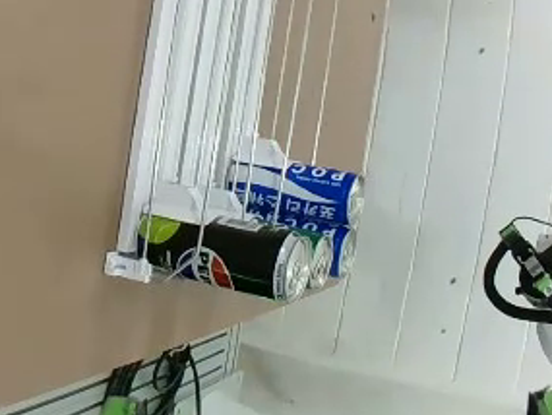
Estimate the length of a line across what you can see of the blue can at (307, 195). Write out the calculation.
Real size ≈ 13.8 cm
Opposite edges: (226, 183), (360, 204)
Size in the image = √((360 - 226)² + (204 - 183)²) = 136 px
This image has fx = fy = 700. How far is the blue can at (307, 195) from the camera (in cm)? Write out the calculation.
Depth = focal length · real size / size in the image = 700 · 13.8 / 136 = 71.0 cm
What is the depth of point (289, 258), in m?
0.519
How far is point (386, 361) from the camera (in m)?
2.073
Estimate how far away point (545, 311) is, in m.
0.972
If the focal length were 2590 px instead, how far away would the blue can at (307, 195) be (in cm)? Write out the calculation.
Depth = focal length · real size / size in the image = 2590 · 13.8 / 136 = 262.8 cm
